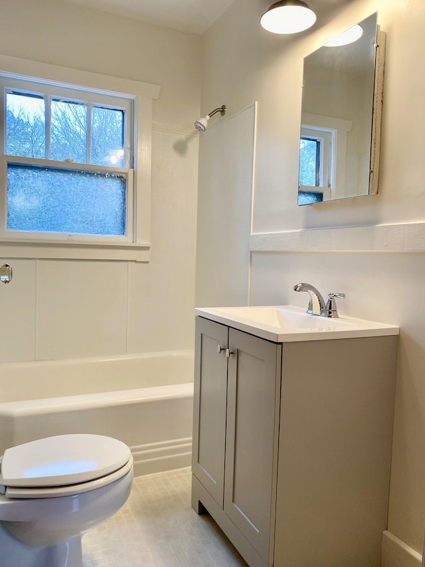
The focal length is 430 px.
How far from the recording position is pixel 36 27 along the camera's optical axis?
8.12ft

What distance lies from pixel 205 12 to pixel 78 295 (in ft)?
6.24

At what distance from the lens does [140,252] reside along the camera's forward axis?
285cm

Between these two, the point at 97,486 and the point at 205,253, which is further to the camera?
the point at 205,253

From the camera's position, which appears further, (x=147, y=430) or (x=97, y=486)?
(x=147, y=430)

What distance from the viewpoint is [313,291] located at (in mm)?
1715

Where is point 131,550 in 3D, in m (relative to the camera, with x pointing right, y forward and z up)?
(-0.30, 1.59, -0.99)

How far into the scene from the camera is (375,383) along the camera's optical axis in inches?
56.0

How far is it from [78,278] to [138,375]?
735 millimetres

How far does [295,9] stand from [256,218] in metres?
0.94

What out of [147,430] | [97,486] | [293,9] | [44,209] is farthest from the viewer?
[44,209]

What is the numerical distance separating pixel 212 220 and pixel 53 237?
992mm

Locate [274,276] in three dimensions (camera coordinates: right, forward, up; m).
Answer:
(0.31, 2.12, 0.03)

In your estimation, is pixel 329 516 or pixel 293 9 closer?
pixel 329 516

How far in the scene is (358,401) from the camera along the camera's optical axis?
4.58 ft

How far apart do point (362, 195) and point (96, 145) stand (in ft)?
5.98

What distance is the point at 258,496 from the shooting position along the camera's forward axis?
1.35 meters

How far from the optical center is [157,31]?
2.78 m

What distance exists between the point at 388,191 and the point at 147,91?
1.89 meters

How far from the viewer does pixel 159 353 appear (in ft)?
9.57

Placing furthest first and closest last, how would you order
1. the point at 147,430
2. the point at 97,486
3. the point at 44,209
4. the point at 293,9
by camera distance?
the point at 44,209 > the point at 147,430 > the point at 293,9 > the point at 97,486

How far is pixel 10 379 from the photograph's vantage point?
246 cm

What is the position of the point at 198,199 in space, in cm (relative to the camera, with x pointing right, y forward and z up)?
(-10, 301, 59)
